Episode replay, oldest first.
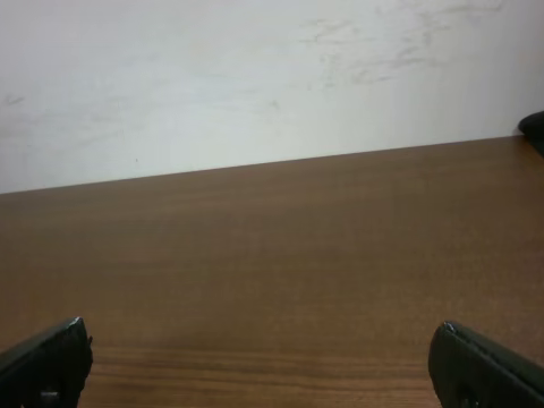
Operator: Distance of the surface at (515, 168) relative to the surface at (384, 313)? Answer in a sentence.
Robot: That's roughly 31.3 cm.
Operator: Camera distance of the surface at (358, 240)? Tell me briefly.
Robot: 40.7 cm or so.
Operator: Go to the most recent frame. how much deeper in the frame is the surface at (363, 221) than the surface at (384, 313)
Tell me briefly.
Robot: Estimated 12.2 cm.
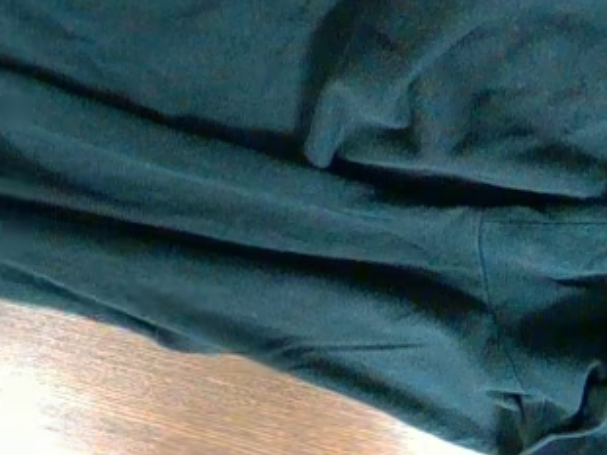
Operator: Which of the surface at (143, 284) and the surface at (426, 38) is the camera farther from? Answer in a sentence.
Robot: I'd go with the surface at (143, 284).
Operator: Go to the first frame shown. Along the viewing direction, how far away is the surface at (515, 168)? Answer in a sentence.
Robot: It's about 48.7 cm away.
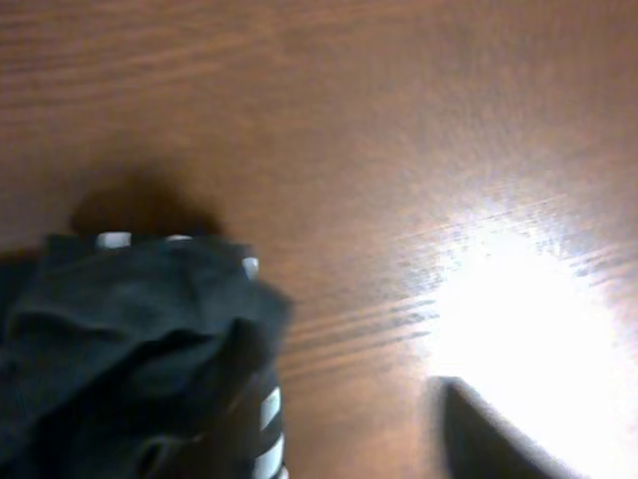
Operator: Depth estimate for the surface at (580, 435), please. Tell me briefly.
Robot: Roughly 30.3 cm.
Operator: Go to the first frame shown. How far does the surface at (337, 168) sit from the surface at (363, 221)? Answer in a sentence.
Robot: It comes to 15.6 cm.
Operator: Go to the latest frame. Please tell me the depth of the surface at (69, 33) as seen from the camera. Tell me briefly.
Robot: About 18.3 cm from the camera.
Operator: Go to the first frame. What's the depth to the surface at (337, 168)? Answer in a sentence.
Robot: I'd estimate 57.3 cm.
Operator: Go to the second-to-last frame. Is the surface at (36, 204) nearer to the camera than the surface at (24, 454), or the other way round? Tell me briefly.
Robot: The surface at (36, 204), it seems.
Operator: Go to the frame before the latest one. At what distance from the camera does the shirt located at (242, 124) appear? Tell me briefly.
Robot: 28.8 cm from the camera.
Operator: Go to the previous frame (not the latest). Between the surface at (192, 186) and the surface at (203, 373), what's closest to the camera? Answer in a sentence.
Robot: Pretty sure it's the surface at (192, 186).
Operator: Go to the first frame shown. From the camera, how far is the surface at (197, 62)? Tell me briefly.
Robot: Estimated at 56.2 cm.
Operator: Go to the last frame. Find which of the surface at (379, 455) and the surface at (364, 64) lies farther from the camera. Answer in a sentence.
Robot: It's the surface at (379, 455).
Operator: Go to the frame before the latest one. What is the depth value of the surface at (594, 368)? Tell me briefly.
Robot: 29.1 cm from the camera.
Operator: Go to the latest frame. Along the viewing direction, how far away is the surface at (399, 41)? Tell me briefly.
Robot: Estimated at 20.0 cm.
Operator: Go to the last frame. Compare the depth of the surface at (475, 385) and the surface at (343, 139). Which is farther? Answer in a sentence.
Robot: The surface at (475, 385) is more distant.
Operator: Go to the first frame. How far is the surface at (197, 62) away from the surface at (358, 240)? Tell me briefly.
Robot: Just about 36.7 cm.
